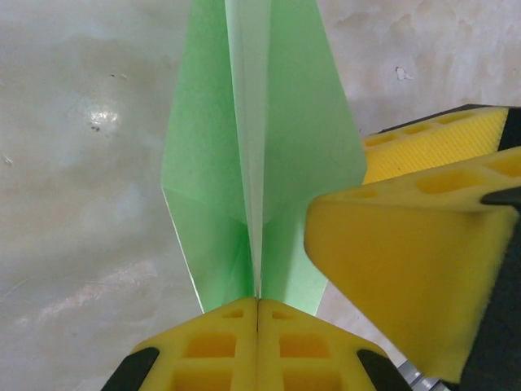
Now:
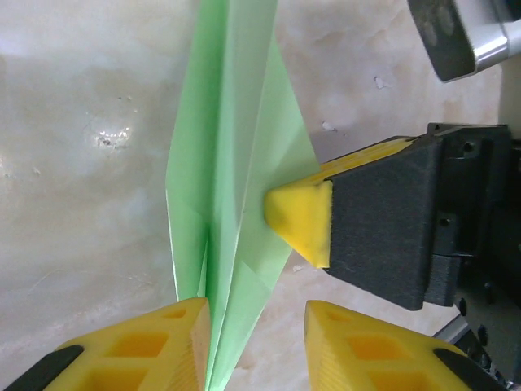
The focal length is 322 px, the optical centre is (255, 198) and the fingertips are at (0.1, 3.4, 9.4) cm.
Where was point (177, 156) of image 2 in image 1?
[177, 148]
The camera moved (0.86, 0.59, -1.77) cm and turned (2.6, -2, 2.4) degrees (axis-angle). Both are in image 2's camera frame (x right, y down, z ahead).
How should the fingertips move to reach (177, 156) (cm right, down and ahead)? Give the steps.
In image 1: (177, 148)
Lens distortion: small
With the camera's turn undone = (177, 148) rotated by (-2.6, 2, -2.4) degrees = (188, 166)
Shift in x = 188 - 177 = 11 px
Pixels from centre = 188 - 255 = -67 px
Depth = (focal length * move right - pixels from centre * move ahead) / shift = (322 * 0.86 - (-67) * (-1.77)) / 11 = (276.92 - 118.59) / 11 = 158.33 / 11 = 14.4 cm
Right of the camera = (x - centre x) * depth / focal length = (177 - 255) * 14.4 / 322 = -3.5 cm
Down from the camera = (y - centre y) * depth / focal length = (156 - 198) * 14.4 / 322 = -1.9 cm
From the fingertips = (right, down, depth) - fingertips = (-3.5, -1.9, 14.4) - (0.1, 3.4, 9.4) = (-3.6, -5.3, 5.0) cm
Between the fingers? no
